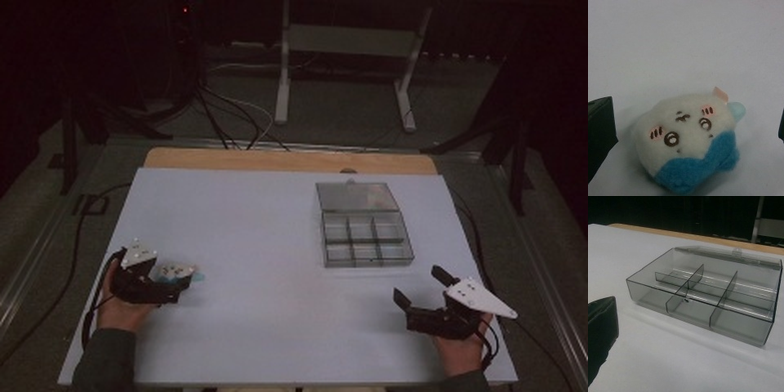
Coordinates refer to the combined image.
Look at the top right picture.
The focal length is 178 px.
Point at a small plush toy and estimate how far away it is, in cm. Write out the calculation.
Location: (689, 143)
Edges: (672, 98), (713, 172)
Apparent size = √((713 − 672)² + (172 − 98)²) = 85 px
Actual size ≈ 5.0 cm
Distance from the camera = focal length × actual size ÷ apparent size = 178 × 5.0 ÷ 85 = 10.5 cm
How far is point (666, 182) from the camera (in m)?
0.097
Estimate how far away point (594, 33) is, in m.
0.186
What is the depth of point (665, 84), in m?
0.157
